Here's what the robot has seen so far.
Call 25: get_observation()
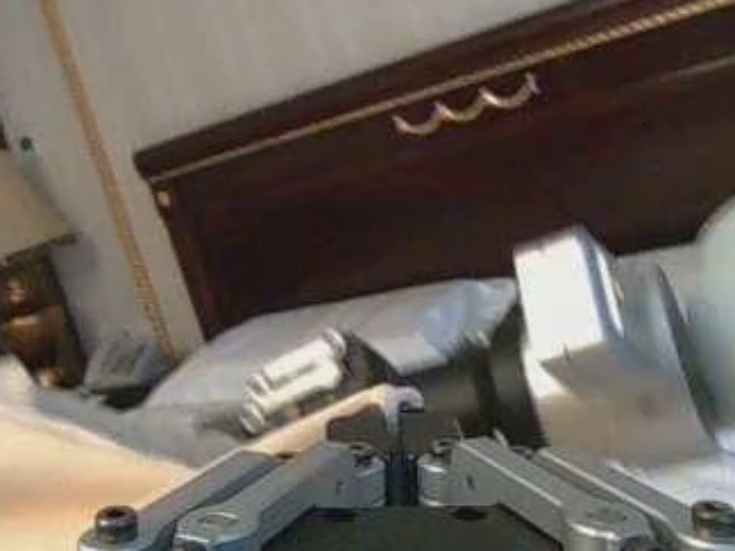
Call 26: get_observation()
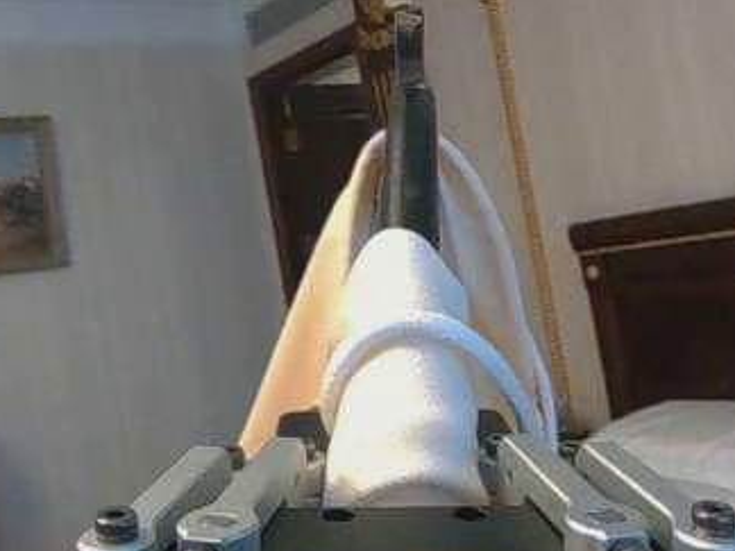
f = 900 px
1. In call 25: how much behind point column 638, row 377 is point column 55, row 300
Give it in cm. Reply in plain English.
by 243 cm
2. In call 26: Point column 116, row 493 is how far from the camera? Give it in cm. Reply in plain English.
It's 358 cm away.
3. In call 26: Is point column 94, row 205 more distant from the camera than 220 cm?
Yep
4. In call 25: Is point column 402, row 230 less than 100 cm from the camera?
Nope
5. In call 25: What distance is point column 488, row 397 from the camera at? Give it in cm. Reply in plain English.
34 cm or so.
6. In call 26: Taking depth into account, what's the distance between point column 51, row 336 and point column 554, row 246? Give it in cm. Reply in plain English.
I get 198 cm.
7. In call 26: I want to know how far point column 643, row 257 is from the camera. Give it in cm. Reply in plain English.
254 cm.
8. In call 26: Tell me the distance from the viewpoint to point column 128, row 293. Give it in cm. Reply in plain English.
That's 370 cm.
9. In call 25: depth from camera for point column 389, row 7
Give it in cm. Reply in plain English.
It's roughly 203 cm from the lens.
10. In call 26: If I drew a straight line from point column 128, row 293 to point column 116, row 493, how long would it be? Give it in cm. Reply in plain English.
80 cm
